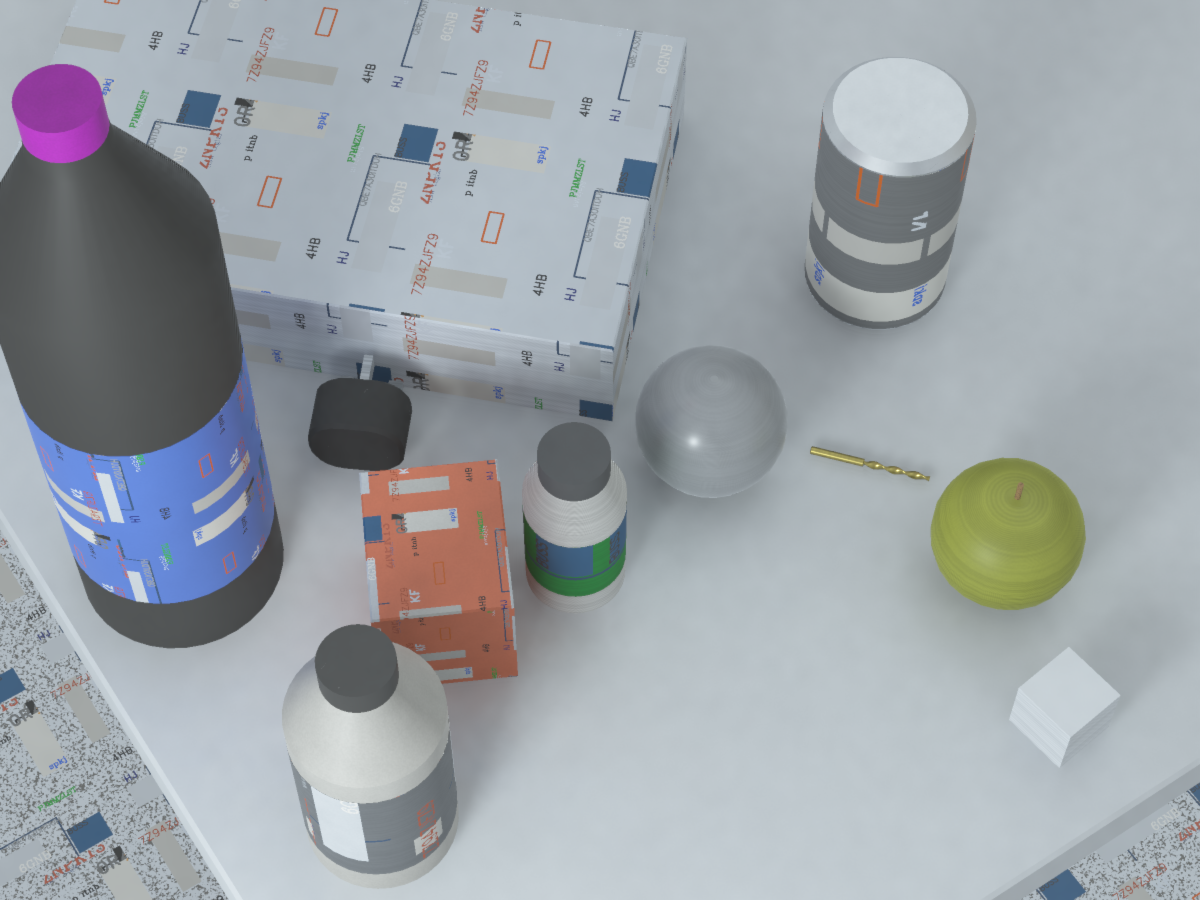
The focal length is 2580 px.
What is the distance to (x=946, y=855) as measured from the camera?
3.450ft

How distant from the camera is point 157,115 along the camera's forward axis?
46.64 inches

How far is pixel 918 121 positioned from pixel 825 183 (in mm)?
51

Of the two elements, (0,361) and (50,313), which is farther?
(0,361)

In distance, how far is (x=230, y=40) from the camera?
1209 mm

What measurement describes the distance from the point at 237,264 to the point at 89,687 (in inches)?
40.11

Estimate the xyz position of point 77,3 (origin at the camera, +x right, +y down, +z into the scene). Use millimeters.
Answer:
(-248, -212, 1221)

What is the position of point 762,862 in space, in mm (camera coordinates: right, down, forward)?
(66, 168, 1050)

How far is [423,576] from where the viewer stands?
1.050 metres

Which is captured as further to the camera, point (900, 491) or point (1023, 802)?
point (900, 491)

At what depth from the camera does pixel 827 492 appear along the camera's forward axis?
3.752ft

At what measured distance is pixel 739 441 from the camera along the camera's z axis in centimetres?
109.4

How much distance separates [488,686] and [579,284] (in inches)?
7.17

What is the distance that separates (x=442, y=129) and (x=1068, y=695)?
383mm

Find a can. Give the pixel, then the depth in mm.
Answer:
(887,191), 1099 mm

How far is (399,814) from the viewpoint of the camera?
98.8 centimetres

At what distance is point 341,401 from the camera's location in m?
1.126

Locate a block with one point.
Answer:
(1064, 707)

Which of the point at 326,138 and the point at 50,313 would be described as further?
the point at 326,138
